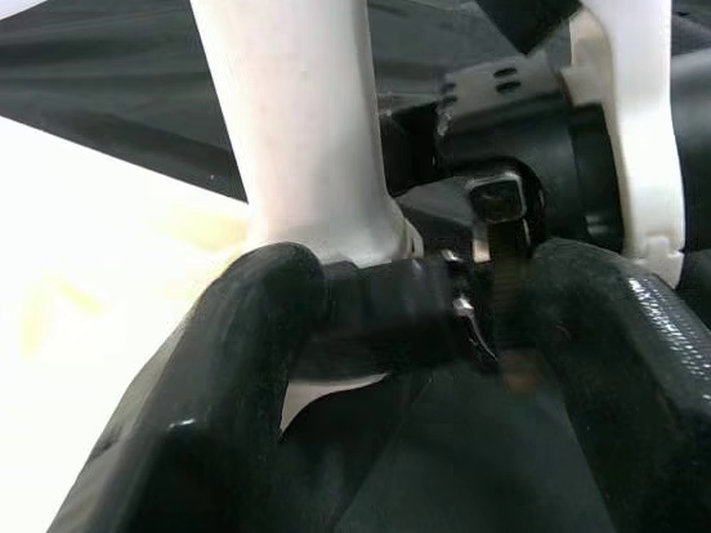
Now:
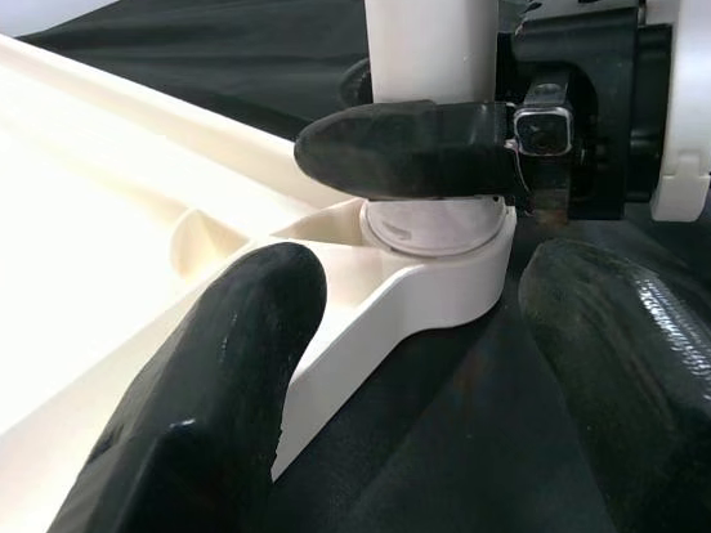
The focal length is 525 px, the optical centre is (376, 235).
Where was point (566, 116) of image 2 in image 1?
moved
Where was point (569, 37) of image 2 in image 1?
moved
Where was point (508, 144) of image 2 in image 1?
moved
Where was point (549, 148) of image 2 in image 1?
moved
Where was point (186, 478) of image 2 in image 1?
on the gripper
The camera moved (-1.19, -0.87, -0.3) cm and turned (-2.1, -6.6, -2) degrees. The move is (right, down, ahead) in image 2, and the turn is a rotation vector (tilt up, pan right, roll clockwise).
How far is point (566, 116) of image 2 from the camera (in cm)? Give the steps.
Match in image 1: it moved, so can't triangulate
Depth by eye ≈ 10.6 cm
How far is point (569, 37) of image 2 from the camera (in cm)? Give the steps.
Match in image 1: it moved, so can't triangulate
Depth by eye ≈ 11.5 cm
